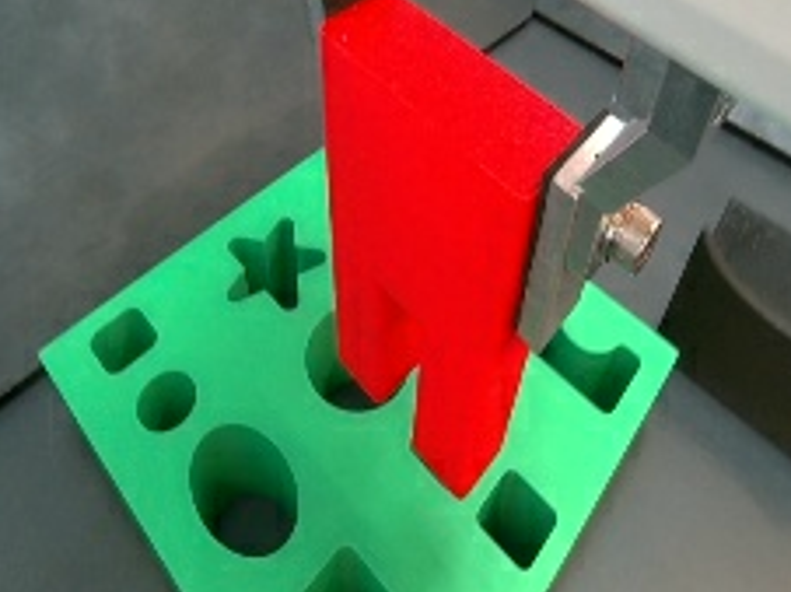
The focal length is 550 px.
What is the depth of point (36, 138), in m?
0.316
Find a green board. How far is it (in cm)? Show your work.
Location: (211, 390)
Opposite edges: (81, 320), (547, 584)
Apparent size = √((547 − 81)² + (584 − 320)²) = 536 px
Physical size ≈ 24.4 cm
Depth = focal length × physical size ÷ apparent size = 550 × 24.4 ÷ 536 = 25.0 cm
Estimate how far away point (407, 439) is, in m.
0.253
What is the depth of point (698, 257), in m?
0.311
